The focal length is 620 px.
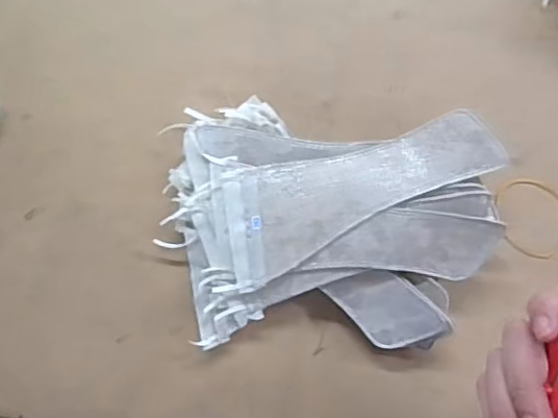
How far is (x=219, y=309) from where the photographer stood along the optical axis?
0.36m

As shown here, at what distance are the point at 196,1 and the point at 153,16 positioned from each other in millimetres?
28

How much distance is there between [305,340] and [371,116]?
0.14 meters

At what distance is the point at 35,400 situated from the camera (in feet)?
1.22

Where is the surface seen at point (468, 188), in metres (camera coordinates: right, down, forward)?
(0.109, -0.013, 0.349)

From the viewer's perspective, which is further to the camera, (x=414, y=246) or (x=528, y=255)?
(x=528, y=255)

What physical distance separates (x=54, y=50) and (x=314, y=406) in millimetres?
265

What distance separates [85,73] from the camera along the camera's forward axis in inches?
14.64

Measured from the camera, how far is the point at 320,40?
1.254 feet

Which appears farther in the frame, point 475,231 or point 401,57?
point 401,57

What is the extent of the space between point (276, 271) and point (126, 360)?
0.345 ft

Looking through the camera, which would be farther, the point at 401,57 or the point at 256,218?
the point at 401,57

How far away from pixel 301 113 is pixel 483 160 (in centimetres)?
11.2

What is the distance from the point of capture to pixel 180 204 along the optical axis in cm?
36.0

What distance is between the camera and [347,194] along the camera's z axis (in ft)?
1.12

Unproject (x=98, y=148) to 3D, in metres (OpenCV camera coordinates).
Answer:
(-0.108, -0.037, 0.375)

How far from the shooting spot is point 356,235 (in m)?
0.34

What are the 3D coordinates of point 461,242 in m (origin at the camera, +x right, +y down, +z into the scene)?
(0.104, 0.018, 0.350)

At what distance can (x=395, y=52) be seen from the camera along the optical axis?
0.39 metres

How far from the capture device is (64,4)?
37.3 cm

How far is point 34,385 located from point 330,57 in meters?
0.26
